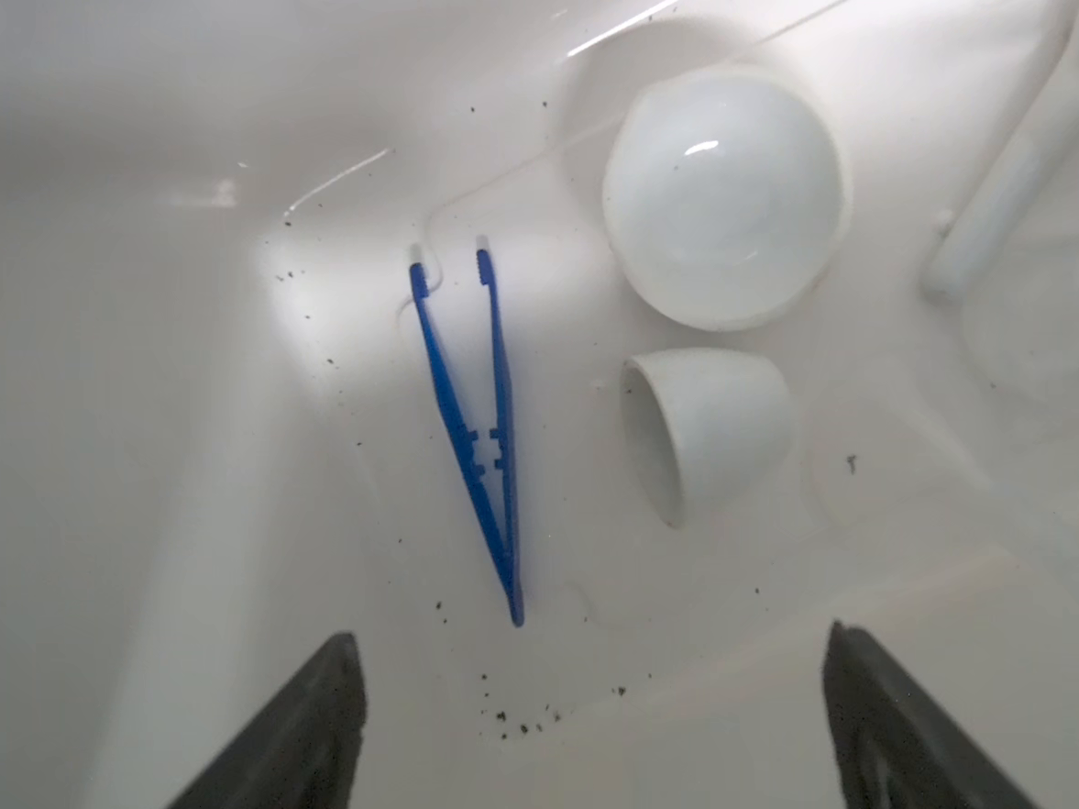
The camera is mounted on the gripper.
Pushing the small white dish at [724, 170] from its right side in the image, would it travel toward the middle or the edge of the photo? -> The middle.
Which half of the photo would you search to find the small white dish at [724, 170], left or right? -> Right.
